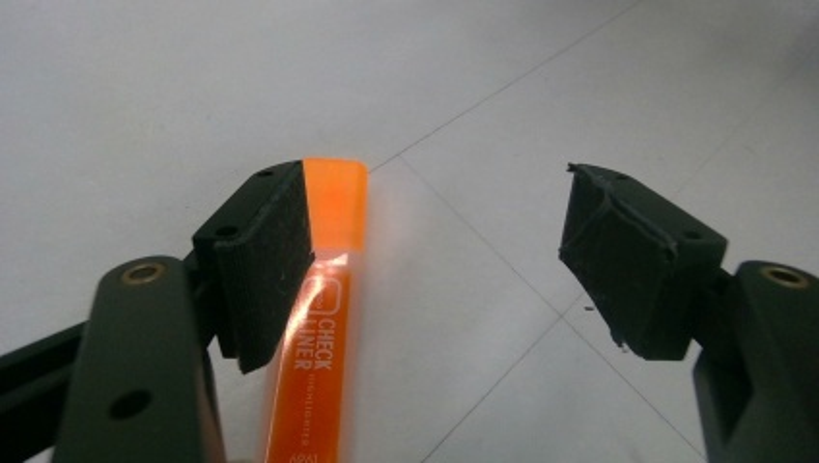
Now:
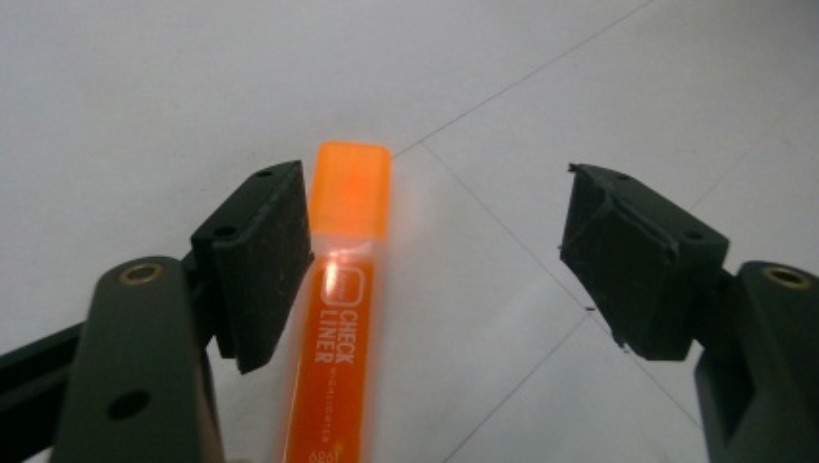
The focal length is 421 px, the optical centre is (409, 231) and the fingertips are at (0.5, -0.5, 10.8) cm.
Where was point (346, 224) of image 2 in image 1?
[325, 236]
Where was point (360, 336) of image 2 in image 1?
[337, 343]
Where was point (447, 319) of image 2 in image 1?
[424, 325]
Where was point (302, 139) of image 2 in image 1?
[283, 156]
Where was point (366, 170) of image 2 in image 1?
[344, 185]
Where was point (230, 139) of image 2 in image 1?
[214, 158]
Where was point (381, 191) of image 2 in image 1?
[358, 205]
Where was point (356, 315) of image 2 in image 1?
[334, 323]
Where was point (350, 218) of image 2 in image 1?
[329, 231]
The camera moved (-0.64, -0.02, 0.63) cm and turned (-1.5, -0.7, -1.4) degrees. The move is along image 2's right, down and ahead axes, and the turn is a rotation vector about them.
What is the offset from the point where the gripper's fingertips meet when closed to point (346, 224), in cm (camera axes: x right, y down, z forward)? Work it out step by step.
In image 1: (325, 236)
Lens distortion: small
With the camera's turn undone = (325, 236) rotated by (1.5, 0.7, 1.4) degrees = (330, 223)
Parallax in x = 330 − 346 = -16 px
Pixels from centre = 330 − 409 = -79 px
Depth = (focal length × move right − pixels from centre × move ahead) / parallax = (421 × (-0.64) − (-79) × 0.63) / (-16) = (-269.44 − (-49.77)) / (-16) = -219.67 / (-16) = 13.7 cm
Right of the camera = (x − centre x) × depth / focal length = (346 − 409) × 13.7 / 421 = -2.1 cm
Down from the camera = (y − centre y) × depth / focal length = (224 − 231) × 13.7 / 421 = -0.2 cm
From the fingertips = (right, down, depth) − fingertips = (-2.1, -0.2, 13.7) − (0.5, -0.5, 10.8) = (-2.6, 0.3, 2.9) cm
Between the fingers? no
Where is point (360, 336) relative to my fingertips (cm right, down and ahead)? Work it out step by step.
In image 1: (337, 343)
Lens distortion: small
With the camera's turn undone = (337, 343) rotated by (1.5, 0.7, 1.4) degrees = (340, 329)
Parallax in x = 340 − 360 = -20 px
Pixels from centre = 340 − 409 = -69 px
Depth = (focal length × move right − pixels from centre × move ahead) / parallax = (421 × (-0.64) − (-69) × 0.63) / (-20) = (-269.44 − (-43.47)) / (-20) = -225.97 / (-20) = 11.3 cm
Right of the camera = (x − centre x) × depth / focal length = (360 − 409) × 11.3 / 421 = -1.3 cm
Down from the camera = (y − centre y) × depth / focal length = (336 − 231) × 11.3 / 421 = 2.8 cm
From the fingertips = (right, down, depth) − fingertips = (-1.3, 2.8, 11.3) − (0.5, -0.5, 10.8) = (-1.8, 3.3, 0.5) cm
Between the fingers? no
